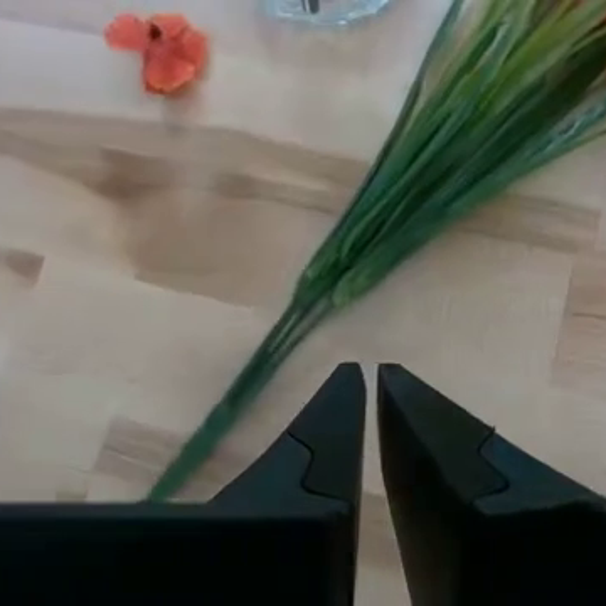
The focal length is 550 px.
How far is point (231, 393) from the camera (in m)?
0.171
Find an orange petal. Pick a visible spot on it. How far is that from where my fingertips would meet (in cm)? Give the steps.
Where the fingertips would meet: at (381, 389), depth ≈ 10.9 cm
Orange petal: at (127, 31), depth ≈ 20.0 cm
Forward = object depth - fingertip depth = 20.0 - 10.9 = 9.1 cm
Right of the fingertips ≈ -8.5 cm
Down from the fingertips ≈ -11.7 cm
Total distance = √(forward² + right² + down²) = √(9.1² + (-8.5)² + (-11.7)²) = 17.1 cm
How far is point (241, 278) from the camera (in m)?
0.179
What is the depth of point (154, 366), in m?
0.177
